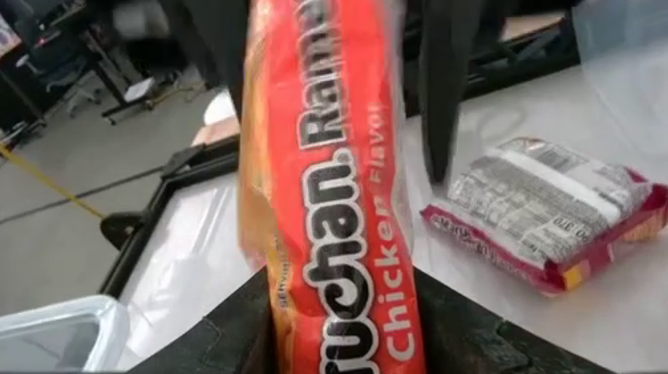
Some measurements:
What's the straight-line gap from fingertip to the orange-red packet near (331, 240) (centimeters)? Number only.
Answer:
3.6
